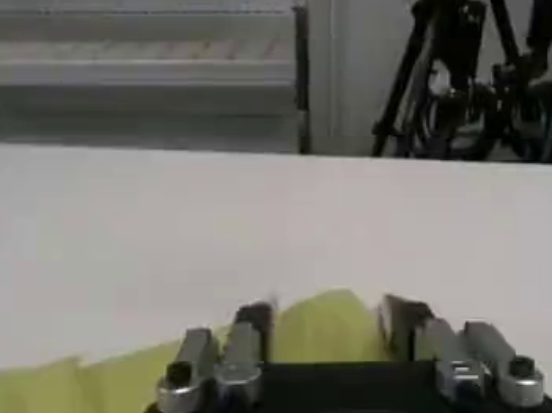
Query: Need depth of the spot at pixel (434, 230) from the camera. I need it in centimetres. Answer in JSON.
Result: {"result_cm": 28}
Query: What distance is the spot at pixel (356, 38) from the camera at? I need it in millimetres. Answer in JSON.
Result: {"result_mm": 1246}
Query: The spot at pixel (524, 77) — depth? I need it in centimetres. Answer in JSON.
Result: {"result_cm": 88}
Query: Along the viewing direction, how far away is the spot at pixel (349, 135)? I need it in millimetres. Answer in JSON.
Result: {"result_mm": 1341}
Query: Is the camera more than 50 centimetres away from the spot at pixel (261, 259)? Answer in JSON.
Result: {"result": false}
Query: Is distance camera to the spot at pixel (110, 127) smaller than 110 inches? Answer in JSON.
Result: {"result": true}
